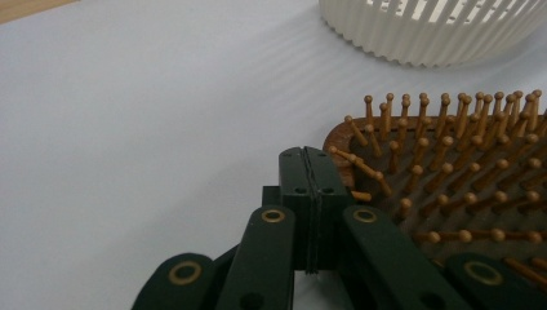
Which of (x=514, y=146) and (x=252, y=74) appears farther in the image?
(x=252, y=74)

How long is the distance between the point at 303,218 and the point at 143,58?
0.503ft

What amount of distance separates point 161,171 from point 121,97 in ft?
0.187

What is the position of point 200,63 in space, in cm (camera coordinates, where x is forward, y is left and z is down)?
(16.9, 4.4, -5.5)

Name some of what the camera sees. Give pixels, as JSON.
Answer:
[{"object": "bristles", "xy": [452, 168]}]

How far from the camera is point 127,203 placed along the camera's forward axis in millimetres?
126

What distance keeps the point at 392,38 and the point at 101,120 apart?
162 mm

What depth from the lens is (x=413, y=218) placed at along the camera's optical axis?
0.306 ft

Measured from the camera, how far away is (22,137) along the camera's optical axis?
0.146 m

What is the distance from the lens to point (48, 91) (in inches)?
6.38

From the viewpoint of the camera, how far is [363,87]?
0.155 metres

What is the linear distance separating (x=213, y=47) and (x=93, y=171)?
9.9 cm

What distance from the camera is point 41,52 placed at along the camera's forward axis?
18.0 cm

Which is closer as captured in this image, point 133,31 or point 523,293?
point 523,293

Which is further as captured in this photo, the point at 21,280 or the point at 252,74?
the point at 252,74

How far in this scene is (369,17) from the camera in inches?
5.72

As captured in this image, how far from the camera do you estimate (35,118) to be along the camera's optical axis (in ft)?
0.499

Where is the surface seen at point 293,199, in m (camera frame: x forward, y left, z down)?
(0.073, -0.005, 0.012)
